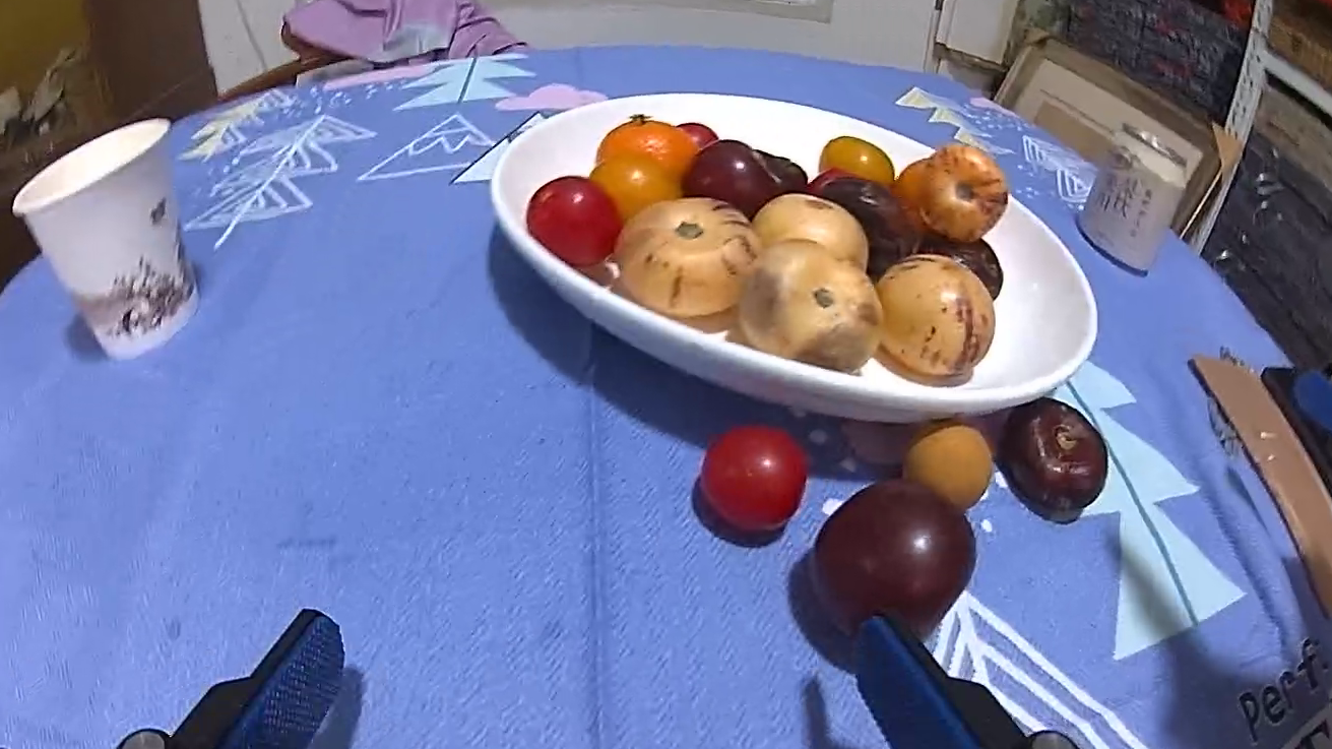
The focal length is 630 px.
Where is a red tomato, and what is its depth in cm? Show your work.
Position in the image: (751, 478)
Edges: (700, 467), (803, 495)
Apparent size = √((803 - 700)² + (495 - 467)²) = 107 px
True size ≈ 2.7 cm
Depth = focal length × true size / apparent size = 630 × 2.7 / 107 = 15.9 cm
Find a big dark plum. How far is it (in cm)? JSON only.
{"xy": [893, 557], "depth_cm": 12.1}
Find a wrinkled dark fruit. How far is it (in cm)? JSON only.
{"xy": [1054, 445], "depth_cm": 15.9}
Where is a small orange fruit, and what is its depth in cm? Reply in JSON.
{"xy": [947, 462], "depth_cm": 14.9}
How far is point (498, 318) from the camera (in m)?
0.22
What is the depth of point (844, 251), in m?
0.19
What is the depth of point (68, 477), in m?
0.16
